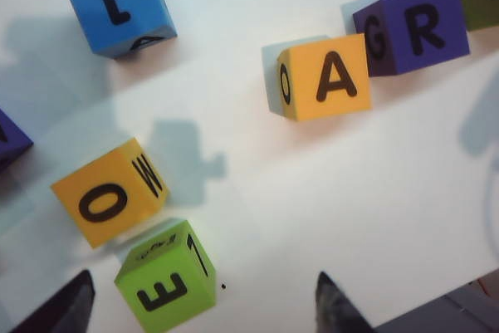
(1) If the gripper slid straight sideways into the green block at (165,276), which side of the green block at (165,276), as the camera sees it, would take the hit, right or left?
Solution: Right
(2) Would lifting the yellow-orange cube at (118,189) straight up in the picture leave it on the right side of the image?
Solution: No
